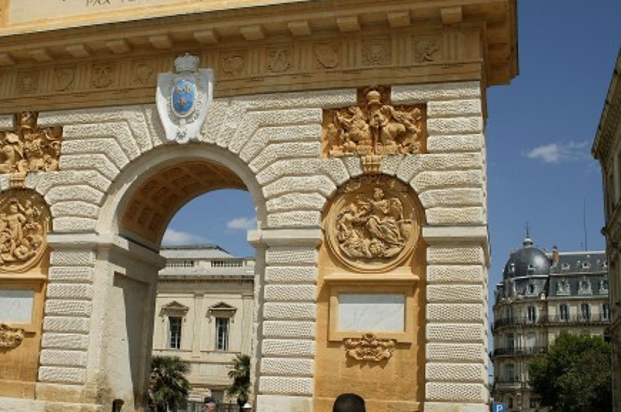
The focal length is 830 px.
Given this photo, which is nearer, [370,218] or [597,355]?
[370,218]

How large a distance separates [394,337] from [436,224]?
2.53 m

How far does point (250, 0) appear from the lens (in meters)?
20.0

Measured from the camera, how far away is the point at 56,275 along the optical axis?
19.6 metres

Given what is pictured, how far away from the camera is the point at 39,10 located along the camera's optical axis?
21.9 m

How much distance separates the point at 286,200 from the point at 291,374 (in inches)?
152

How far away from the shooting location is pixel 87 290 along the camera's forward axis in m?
19.4

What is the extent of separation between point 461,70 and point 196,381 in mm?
38690

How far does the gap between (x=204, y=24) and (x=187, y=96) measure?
1.73m

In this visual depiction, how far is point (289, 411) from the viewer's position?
17.5 m

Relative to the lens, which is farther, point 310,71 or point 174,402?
point 174,402

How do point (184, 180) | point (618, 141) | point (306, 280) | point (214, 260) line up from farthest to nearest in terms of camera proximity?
point (214, 260) → point (618, 141) → point (184, 180) → point (306, 280)

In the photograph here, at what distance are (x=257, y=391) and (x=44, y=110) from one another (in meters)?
9.16

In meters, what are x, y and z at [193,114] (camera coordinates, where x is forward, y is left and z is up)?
(19.71, 2.81, 2.19)

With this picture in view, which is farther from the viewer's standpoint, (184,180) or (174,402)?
(174,402)

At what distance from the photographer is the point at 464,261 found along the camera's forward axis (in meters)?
17.5

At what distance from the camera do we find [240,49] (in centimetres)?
1986

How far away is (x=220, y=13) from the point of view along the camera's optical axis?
19.2m

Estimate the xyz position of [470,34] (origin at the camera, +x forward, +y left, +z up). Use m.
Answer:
(18.64, -3.51, 3.78)

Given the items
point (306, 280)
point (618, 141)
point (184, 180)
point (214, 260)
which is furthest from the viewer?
point (214, 260)

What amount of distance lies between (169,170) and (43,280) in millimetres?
4092

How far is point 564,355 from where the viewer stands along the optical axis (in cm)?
6796

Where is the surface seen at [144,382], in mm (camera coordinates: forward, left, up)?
(21644, 4374, -4682)
